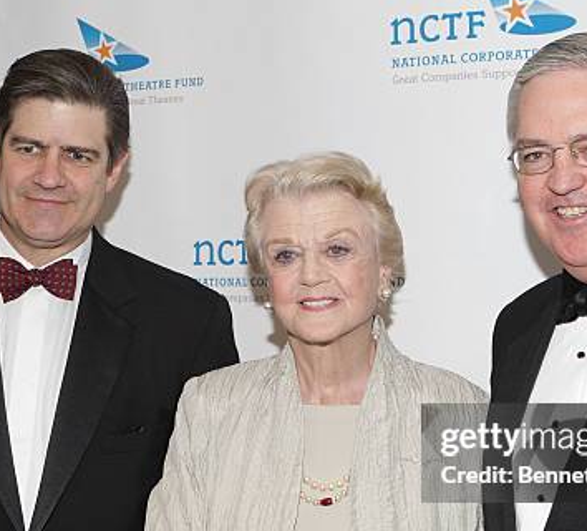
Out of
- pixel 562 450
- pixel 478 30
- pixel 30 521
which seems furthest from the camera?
pixel 478 30

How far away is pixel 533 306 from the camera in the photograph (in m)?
2.55

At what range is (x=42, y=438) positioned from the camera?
104 inches

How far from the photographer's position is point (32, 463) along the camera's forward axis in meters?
2.63

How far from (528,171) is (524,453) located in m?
0.52

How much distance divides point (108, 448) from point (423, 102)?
1.37m

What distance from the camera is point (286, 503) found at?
235 centimetres

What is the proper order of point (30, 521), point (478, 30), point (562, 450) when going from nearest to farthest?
point (562, 450), point (30, 521), point (478, 30)

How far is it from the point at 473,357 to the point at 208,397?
1.08 meters

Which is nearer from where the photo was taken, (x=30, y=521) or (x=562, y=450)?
(x=562, y=450)

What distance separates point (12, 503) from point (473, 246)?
146cm

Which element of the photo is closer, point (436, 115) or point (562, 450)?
point (562, 450)

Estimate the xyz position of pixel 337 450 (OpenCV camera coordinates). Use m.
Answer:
(0.09, 0.38, 2.43)

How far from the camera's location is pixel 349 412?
8.11 feet

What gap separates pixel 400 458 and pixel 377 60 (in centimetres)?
143

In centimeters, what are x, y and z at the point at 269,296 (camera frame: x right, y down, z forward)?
(-5, 6, 251)

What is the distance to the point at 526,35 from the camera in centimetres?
323

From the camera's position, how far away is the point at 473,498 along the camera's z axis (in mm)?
2366

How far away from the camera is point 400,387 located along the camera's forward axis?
2.47 metres

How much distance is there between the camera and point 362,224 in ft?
8.04

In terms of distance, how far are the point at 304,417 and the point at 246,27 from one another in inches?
61.0

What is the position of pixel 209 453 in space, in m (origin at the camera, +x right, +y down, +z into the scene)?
(-0.17, 0.39, 2.47)

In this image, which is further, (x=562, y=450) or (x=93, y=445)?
(x=93, y=445)
